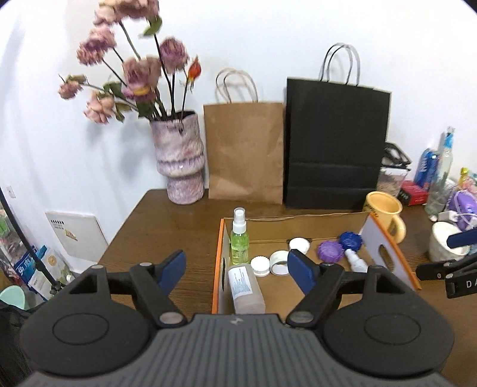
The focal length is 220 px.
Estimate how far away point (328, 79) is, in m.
0.495
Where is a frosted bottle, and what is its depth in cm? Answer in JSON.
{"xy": [245, 285], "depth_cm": 31.0}
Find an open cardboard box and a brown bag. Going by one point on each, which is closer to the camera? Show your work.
Open cardboard box: pixel (219, 259), depth ≈ 34.6 cm
Brown bag: pixel (244, 152), depth ≈ 56.5 cm
Compare the depths: 34.6 < 56.5
Answer: open cardboard box
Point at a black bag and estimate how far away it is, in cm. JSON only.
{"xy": [335, 143], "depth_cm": 48.4}
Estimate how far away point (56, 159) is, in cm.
70.7
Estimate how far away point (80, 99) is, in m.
0.571
